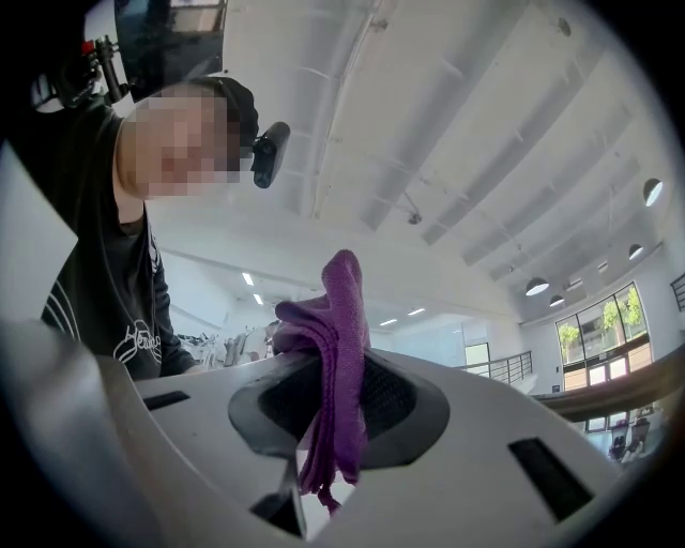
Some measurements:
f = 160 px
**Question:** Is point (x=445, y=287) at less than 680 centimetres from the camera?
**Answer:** Yes

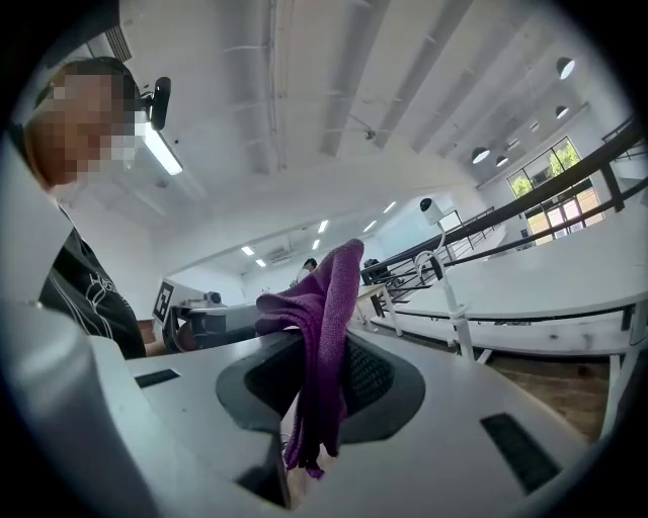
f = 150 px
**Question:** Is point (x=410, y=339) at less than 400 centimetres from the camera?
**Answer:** Yes

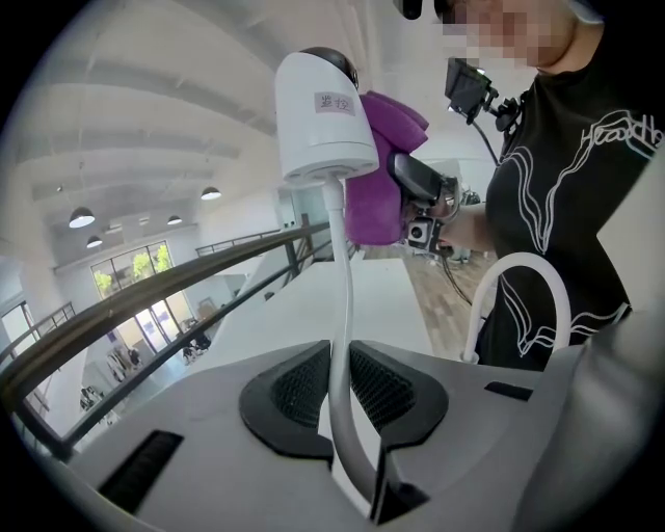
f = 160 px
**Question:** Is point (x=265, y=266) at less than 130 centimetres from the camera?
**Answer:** No

